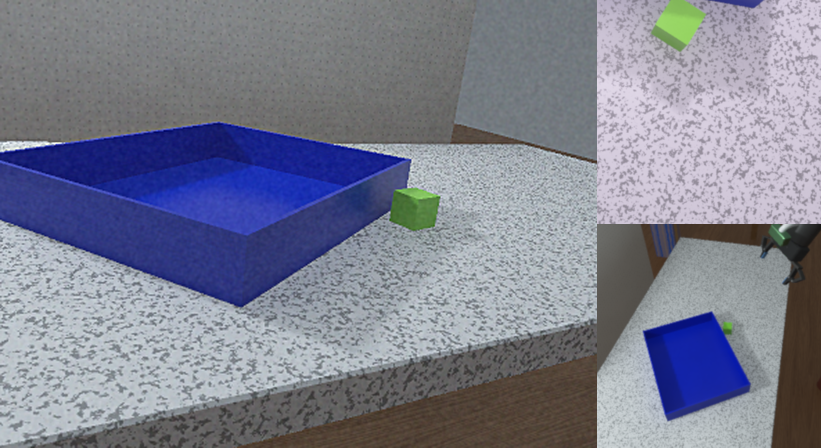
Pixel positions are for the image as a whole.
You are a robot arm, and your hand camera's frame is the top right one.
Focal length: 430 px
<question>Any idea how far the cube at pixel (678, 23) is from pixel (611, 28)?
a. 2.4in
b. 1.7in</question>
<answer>a. 2.4in</answer>
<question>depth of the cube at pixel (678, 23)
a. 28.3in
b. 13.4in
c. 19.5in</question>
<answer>b. 13.4in</answer>
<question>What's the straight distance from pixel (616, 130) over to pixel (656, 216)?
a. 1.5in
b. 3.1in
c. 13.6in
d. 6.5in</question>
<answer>b. 3.1in</answer>
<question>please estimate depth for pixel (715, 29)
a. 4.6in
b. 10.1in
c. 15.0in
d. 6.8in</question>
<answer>c. 15.0in</answer>
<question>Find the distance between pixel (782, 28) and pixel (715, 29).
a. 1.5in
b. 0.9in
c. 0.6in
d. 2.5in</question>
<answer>d. 2.5in</answer>
